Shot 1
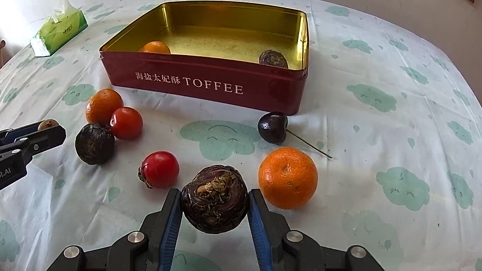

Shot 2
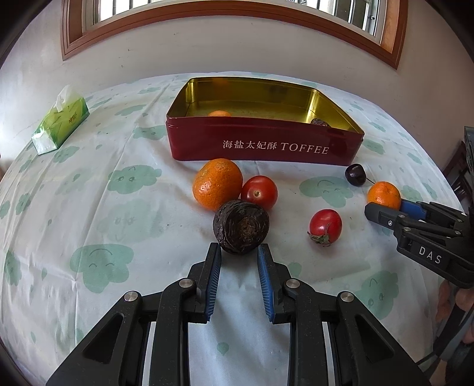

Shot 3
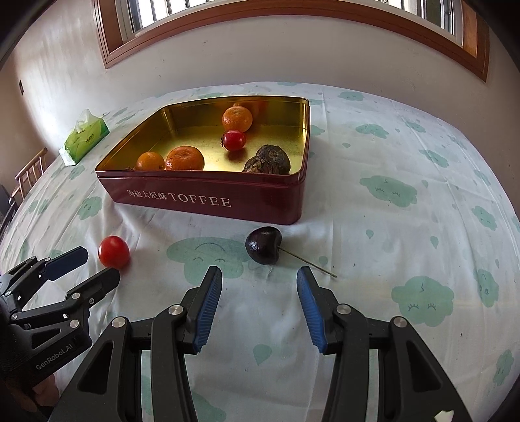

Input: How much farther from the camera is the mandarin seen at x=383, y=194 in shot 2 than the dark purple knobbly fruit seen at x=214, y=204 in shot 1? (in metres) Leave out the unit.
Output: 0.039
